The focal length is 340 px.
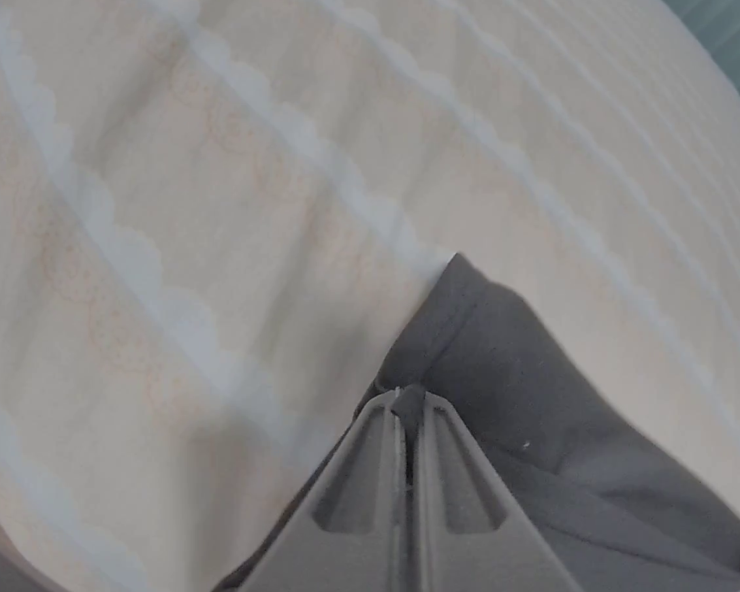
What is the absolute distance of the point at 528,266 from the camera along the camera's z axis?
14.4 cm

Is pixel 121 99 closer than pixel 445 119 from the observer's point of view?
Yes

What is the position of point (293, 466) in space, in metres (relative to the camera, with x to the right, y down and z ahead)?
(-0.025, 0.055, 0.106)

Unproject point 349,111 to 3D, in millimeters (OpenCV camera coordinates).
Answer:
(-10, -80, 134)

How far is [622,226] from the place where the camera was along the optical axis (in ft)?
0.56

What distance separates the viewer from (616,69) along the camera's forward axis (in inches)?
8.91

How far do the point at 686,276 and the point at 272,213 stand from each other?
10.74 inches

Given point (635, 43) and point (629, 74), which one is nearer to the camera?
point (629, 74)

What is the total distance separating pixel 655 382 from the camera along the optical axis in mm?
154

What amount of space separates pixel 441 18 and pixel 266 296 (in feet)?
0.65

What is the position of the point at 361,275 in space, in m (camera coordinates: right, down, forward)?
(-0.003, -0.007, 0.123)

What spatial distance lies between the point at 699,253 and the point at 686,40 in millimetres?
759

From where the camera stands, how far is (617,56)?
0.24m

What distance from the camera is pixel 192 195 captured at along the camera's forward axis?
0.362ft

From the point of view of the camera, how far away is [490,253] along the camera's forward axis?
0.459 feet

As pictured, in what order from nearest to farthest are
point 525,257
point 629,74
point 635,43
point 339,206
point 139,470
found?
point 139,470 → point 339,206 → point 525,257 → point 629,74 → point 635,43

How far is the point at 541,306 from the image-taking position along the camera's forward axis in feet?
0.47

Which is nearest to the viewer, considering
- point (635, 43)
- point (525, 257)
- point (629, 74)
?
point (525, 257)

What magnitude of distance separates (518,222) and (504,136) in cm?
5.1

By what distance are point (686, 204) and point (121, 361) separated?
1.244 ft

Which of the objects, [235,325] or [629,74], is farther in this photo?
[629,74]

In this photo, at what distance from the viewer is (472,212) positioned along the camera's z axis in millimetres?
141

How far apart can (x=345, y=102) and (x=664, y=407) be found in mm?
240
